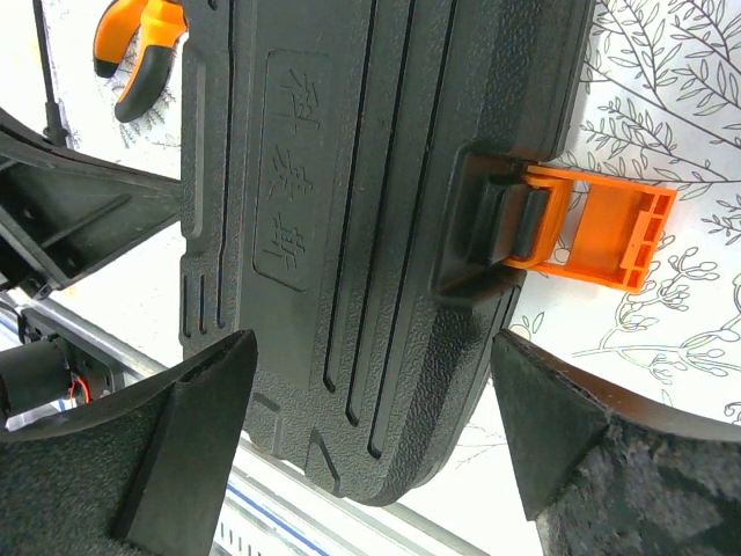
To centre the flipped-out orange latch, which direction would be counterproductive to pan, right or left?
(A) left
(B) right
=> A
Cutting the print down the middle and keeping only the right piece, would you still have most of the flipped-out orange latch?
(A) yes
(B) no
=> A
